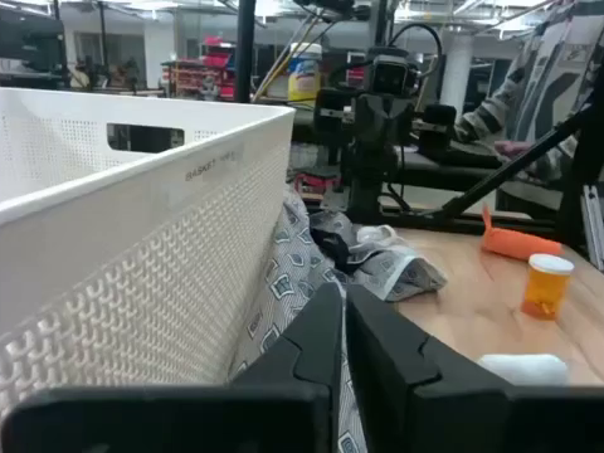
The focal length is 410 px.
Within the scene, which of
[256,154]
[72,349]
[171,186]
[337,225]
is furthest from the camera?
[337,225]

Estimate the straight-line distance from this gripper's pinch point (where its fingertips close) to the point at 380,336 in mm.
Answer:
35

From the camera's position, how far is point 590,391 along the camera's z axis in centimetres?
3.5

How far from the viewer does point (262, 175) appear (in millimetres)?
250

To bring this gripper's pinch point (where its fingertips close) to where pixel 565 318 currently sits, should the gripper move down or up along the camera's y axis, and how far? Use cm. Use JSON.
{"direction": "down", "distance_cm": 9.0}

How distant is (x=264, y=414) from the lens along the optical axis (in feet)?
0.114

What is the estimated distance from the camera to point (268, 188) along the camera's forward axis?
27.7 cm

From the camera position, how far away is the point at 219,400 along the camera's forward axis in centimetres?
3.4

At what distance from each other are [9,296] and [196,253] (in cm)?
8.9

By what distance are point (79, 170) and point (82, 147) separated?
24mm

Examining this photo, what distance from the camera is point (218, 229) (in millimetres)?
179

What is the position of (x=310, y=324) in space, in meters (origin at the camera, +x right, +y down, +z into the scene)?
(0.002, 0.019, 0.080)

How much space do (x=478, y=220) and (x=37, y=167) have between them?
696 mm

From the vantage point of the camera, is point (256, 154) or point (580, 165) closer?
point (256, 154)

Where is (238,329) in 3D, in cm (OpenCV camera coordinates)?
(-3.9, 6.4, 25.3)

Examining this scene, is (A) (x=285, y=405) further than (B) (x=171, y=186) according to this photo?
No

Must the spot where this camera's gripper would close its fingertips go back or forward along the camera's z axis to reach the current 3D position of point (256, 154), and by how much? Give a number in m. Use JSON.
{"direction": "forward", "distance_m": 0.113}

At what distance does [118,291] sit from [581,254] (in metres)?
0.781

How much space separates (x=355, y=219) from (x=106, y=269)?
0.664m

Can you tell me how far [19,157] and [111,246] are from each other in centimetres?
39.7

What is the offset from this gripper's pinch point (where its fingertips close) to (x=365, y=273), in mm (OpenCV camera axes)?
(65, 36, 378)

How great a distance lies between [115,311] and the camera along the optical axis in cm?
10.4

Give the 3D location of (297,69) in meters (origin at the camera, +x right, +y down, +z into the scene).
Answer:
(-0.014, -0.520, 1.355)

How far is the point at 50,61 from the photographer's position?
2.636 metres

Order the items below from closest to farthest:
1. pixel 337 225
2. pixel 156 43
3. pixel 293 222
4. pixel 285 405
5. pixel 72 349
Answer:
pixel 285 405 → pixel 72 349 → pixel 293 222 → pixel 337 225 → pixel 156 43

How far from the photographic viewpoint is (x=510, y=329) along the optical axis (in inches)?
17.75

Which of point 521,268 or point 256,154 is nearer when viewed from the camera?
point 256,154
